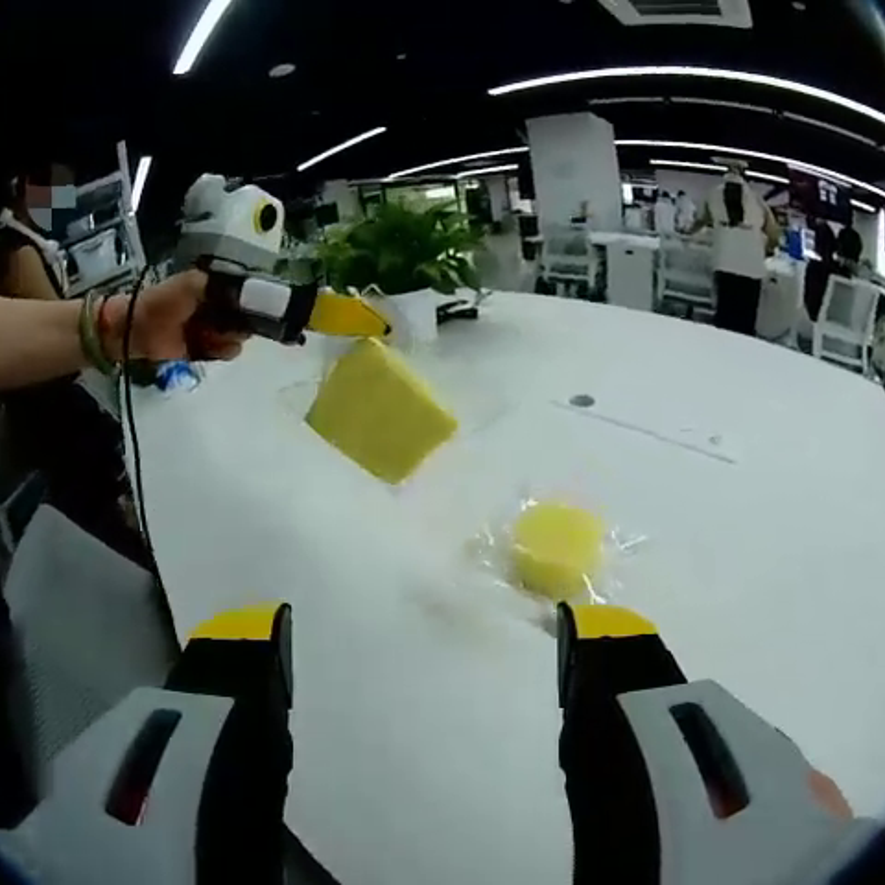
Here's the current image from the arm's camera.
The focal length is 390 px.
- how wide would u say the yellow silicone block at (378, 410) is
[1] 0.168m
[2] 0.088m
[3] 0.046m
- [2]
- Which one is less deep in the scene, the yellow silicone block at (378, 410) or the green plant at (406, 240)?
[1] the yellow silicone block
[2] the green plant
- [1]
